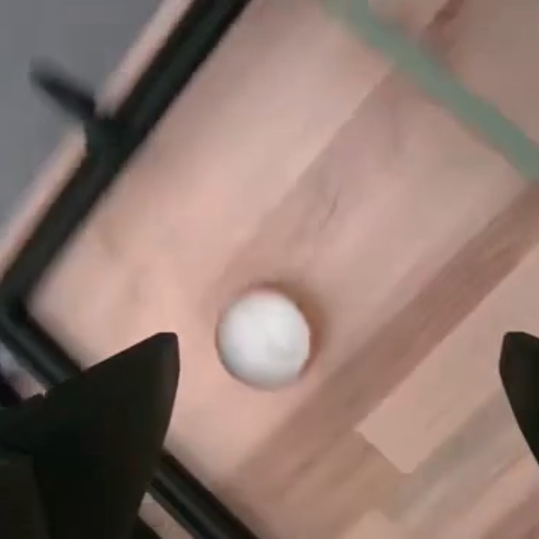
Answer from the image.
How far does the white tealight at (264,336) sit to either side of the jaws?

3.1 cm left

how far forward must the claw go to be level with the white tealight at (264,336)

15.5 cm

